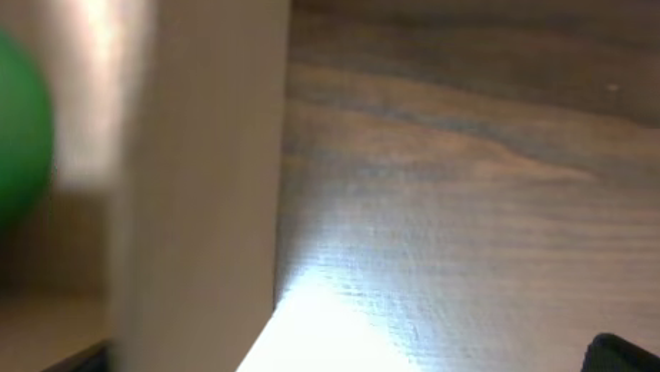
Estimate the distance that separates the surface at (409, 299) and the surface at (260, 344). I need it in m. ~0.062 m.
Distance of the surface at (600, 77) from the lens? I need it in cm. ~15.7 cm.
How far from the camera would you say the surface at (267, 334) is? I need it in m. ~0.185 m.
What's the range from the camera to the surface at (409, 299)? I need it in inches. ~6.9 in.
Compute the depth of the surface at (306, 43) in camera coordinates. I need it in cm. ~17.1 cm.
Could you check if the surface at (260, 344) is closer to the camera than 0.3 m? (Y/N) Y.
